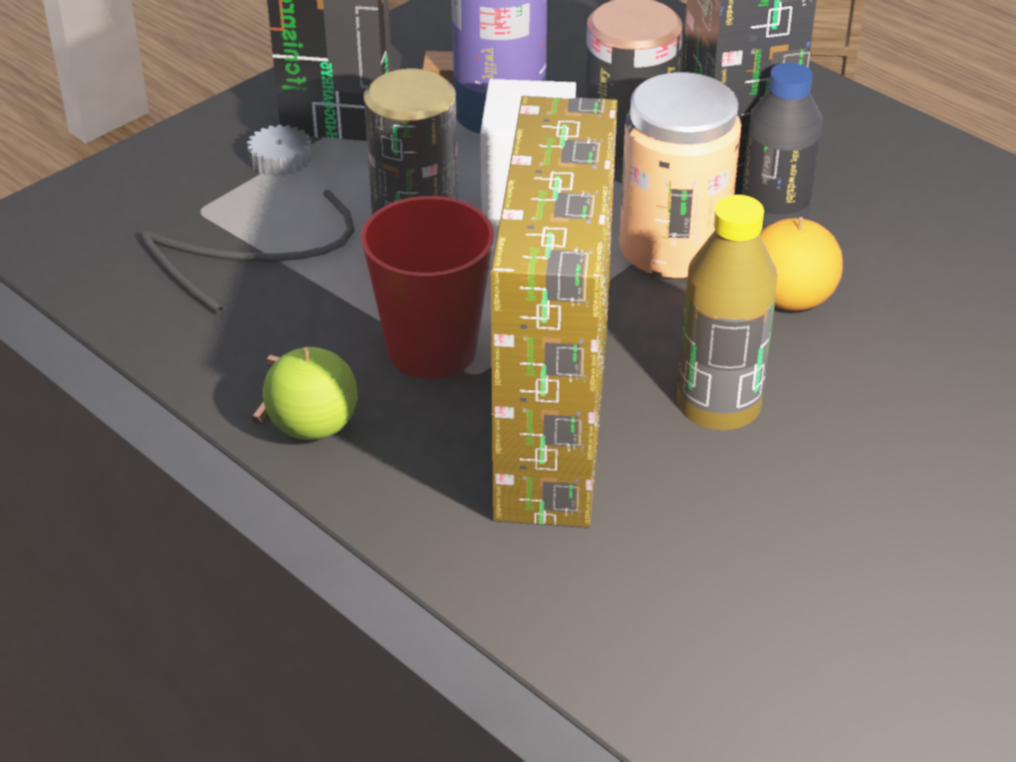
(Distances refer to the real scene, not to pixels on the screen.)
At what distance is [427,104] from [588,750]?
0.798m

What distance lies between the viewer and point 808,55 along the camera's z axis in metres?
1.324

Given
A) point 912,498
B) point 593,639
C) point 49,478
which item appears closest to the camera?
point 49,478

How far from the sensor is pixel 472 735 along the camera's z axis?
54.8 cm

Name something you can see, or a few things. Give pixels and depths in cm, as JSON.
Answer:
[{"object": "can", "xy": [411, 137], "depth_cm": 126.6}]

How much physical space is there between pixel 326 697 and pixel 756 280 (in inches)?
22.42

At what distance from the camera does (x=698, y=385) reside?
3.836 ft

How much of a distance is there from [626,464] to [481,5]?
419 millimetres

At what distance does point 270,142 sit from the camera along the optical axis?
1418 mm

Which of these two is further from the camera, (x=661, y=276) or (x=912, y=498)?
(x=661, y=276)

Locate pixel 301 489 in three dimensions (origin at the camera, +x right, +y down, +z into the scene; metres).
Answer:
(-0.134, 0.070, 1.146)

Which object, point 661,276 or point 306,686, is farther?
point 661,276

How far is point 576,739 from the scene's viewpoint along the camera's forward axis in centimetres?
53.6

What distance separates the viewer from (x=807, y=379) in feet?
4.021

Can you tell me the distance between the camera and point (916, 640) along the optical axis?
1.049 m

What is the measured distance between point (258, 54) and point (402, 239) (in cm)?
193.4

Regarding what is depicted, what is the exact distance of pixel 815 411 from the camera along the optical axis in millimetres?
1201

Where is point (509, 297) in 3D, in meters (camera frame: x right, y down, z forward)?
(0.001, -0.047, 1.002)
